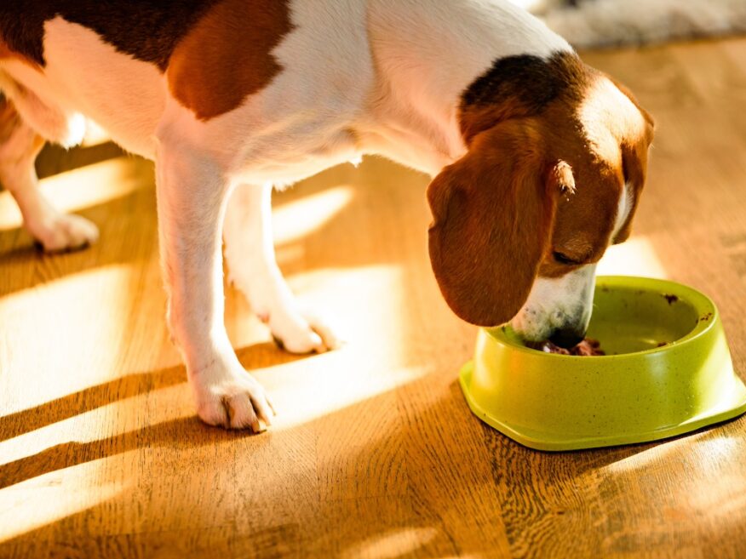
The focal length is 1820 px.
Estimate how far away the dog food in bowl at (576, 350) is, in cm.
131.7
